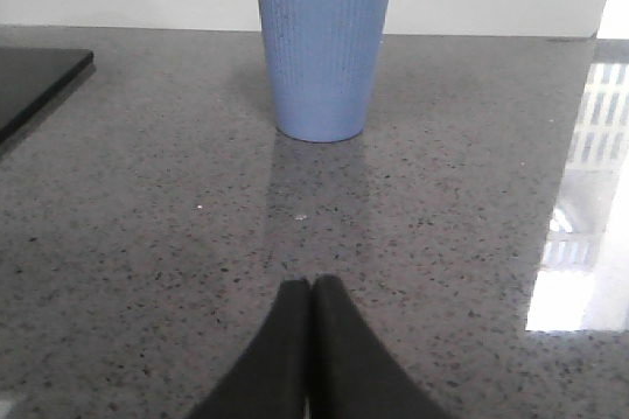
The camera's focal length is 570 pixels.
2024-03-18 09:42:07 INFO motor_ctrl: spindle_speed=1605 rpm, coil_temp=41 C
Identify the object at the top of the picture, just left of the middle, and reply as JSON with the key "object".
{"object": "cup"}
Forward distance along the approach axis, fingertips to the pale blue ribbed cup at (322, 37)? Report lengths in inches.
8.0 in
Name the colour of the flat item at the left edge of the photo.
Black or very dark grey
what's the in-plane offset to the pale blue ribbed cup at (322, 37) from the tool tip's line
Report lengths in inches.
right 0.2 in and up 1.1 in
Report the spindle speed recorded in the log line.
The spindle speed recorded is 1605 rpm.
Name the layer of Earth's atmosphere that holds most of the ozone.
The stratosphere
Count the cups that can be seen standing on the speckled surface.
There is one cup on the speckled surface.
